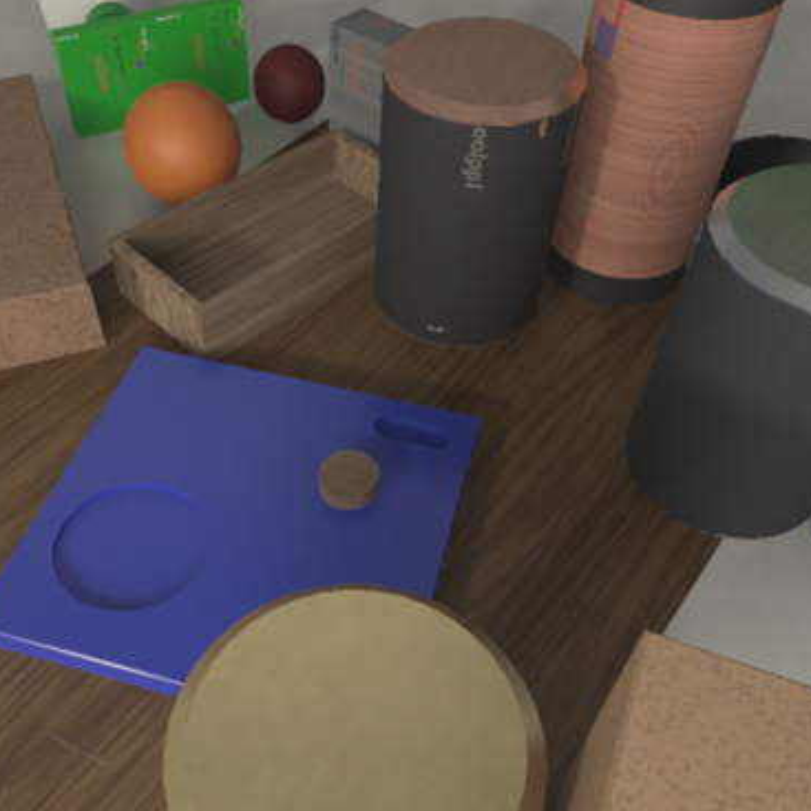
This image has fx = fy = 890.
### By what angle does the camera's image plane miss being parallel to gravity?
46 degrees

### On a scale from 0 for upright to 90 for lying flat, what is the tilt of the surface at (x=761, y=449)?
0 degrees

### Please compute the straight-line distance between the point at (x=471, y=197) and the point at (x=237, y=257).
135 millimetres

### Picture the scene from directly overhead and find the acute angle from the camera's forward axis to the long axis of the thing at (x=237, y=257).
41 degrees

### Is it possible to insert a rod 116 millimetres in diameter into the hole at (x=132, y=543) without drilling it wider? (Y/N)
N

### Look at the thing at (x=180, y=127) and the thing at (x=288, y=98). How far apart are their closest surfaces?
42 millimetres

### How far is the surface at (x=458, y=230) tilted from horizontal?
90 degrees

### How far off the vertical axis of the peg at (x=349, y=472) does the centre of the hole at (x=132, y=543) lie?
80 millimetres

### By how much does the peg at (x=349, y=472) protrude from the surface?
8 millimetres

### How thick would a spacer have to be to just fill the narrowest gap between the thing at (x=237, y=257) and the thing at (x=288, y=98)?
45 millimetres

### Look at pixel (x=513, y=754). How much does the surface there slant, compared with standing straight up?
90 degrees

